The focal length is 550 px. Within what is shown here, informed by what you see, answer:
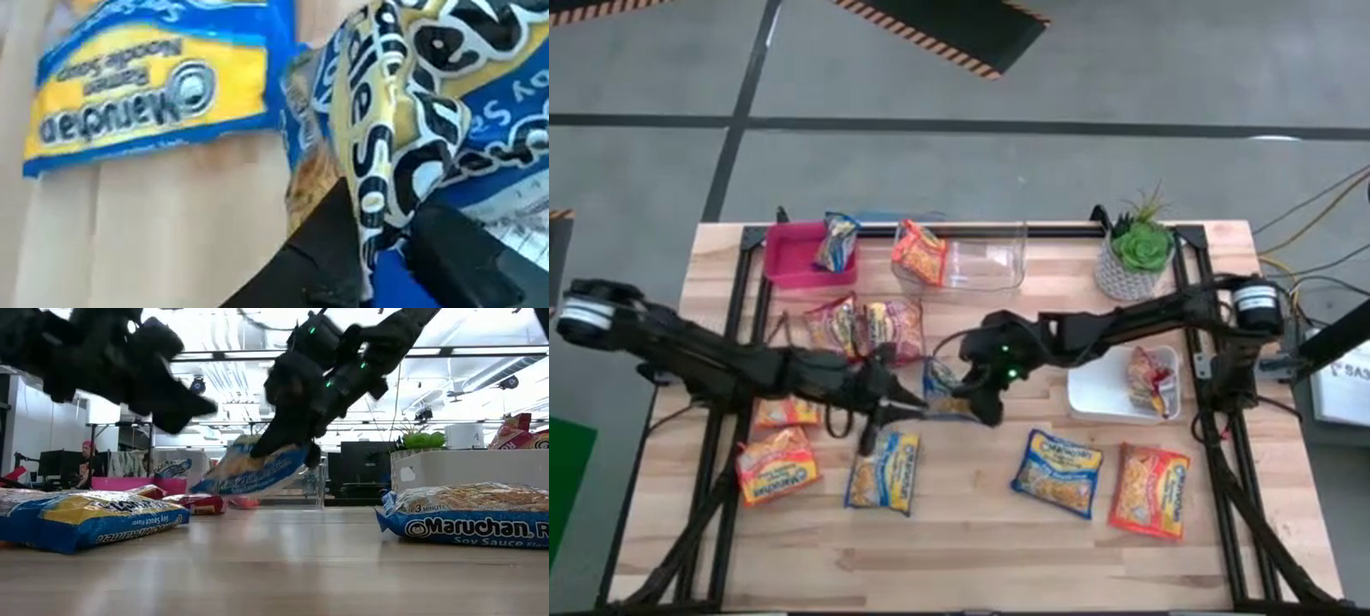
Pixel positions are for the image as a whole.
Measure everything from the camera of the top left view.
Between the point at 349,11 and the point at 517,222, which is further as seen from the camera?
the point at 349,11

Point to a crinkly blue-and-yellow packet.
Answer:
(500, 66)

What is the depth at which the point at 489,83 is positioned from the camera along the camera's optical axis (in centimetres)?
9.4

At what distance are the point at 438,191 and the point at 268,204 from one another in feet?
0.404

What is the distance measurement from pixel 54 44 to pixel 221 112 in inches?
4.15

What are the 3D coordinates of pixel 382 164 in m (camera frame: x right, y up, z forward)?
(0.017, -0.001, 0.082)

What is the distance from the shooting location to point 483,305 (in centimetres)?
5.9

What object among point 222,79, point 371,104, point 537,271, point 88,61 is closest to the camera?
point 537,271

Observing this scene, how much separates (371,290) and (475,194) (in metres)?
0.037

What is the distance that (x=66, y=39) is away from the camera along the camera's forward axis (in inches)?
10.35

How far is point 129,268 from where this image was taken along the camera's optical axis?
24.0 centimetres

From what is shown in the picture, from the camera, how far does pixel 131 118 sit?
23.5 centimetres

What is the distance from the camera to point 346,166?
0.301 ft

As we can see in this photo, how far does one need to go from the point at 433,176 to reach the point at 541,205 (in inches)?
1.35

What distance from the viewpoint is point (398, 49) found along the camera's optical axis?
3.47 inches

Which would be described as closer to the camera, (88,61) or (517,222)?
(517,222)

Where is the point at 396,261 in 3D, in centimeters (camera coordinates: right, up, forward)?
(1.8, -1.6, 8.0)

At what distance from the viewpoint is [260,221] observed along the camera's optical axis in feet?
0.706
